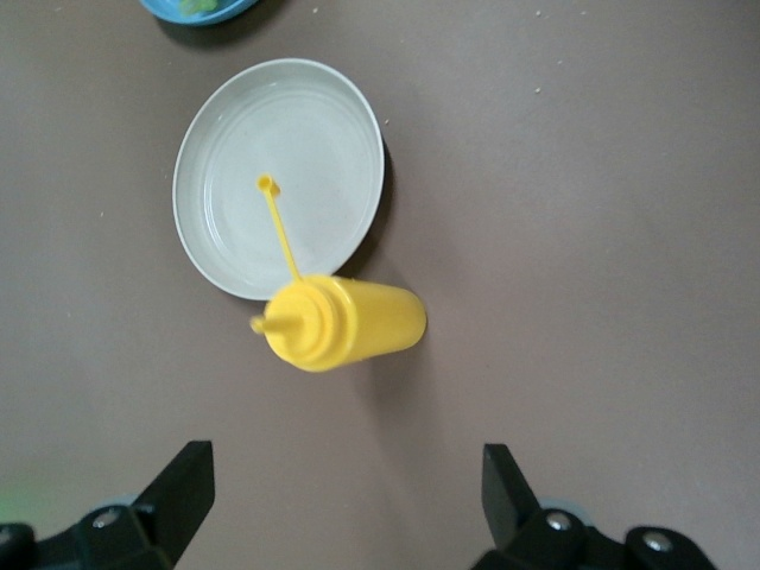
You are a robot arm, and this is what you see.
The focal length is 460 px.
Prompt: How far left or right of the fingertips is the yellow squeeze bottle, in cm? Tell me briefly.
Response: I'd say 1.6 cm to the left.

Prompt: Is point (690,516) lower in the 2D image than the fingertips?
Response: Yes.

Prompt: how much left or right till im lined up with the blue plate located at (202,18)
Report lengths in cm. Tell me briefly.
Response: Approximately 14.7 cm to the left.

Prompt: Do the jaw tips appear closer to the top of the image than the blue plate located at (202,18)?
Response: No.

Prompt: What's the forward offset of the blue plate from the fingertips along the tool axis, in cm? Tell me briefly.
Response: 27.4 cm ahead.

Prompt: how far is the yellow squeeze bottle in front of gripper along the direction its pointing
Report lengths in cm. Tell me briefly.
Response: Something like 5.1 cm.

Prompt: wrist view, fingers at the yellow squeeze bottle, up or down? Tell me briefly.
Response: Needs to go up.

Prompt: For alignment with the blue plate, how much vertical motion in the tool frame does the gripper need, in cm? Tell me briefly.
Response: That's 26.8 cm up, gripper frame.

